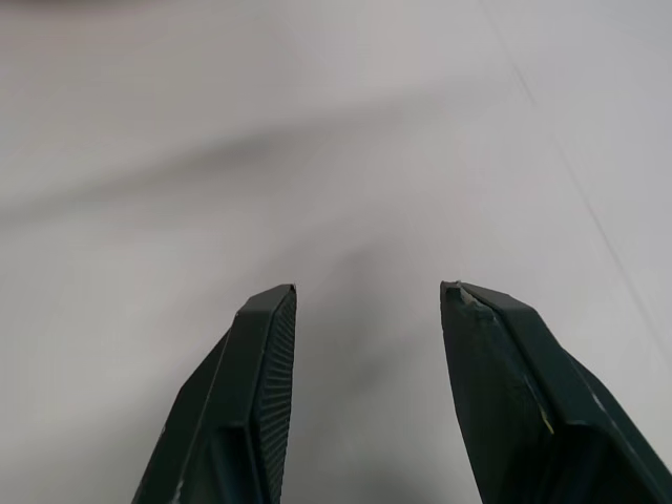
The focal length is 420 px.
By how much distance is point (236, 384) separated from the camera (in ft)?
0.205

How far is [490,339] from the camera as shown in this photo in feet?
0.229

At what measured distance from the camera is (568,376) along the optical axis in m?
0.060

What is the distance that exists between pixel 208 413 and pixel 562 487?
0.052 m

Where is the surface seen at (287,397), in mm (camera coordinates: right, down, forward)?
(-8, 28, 79)

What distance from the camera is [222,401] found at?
6.1cm

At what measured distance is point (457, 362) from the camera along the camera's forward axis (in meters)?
0.088

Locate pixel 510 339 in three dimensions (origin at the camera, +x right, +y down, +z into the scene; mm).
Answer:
(29, 14, 67)

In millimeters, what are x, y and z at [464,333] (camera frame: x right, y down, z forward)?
(27, 16, 82)

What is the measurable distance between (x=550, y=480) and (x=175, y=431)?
5.4 cm

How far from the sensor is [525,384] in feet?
0.198

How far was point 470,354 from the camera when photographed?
0.259 ft

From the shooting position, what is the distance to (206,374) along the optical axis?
0.213 feet

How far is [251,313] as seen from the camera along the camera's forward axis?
75 mm

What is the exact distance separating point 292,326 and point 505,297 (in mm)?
46
